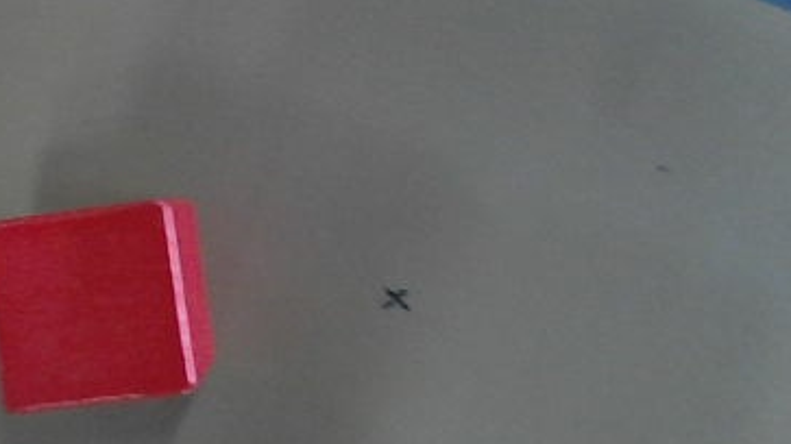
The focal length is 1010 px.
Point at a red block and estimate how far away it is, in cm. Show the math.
Pixel: (99, 292)
Endpoints: (85, 209), (110, 399)
Size in pixels = √((110 - 85)² + (399 - 209)²) = 192 px
Physical size ≈ 4.8 cm
Depth = focal length · physical size / size in pixels = 1010 · 4.8 / 192 = 25.2 cm
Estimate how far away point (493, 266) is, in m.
0.294
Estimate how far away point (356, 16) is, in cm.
29.6
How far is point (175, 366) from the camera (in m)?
0.251
